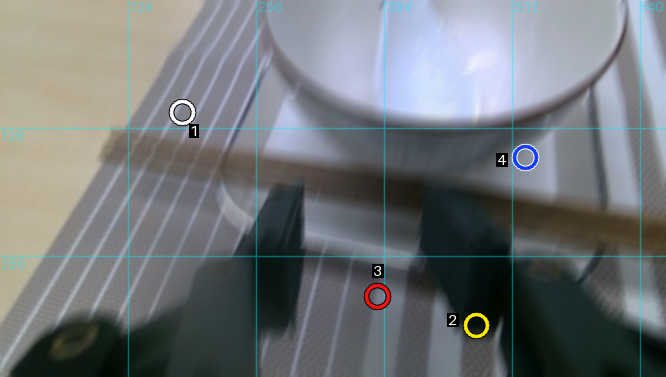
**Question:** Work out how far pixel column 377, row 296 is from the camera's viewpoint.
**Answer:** 135 mm.

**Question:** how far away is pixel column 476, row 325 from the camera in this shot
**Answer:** 75 mm.

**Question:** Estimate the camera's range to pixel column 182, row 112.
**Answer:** 190 mm.

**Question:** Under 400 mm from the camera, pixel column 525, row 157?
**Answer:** Yes.

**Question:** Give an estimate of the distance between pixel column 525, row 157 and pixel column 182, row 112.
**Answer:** 177 mm.

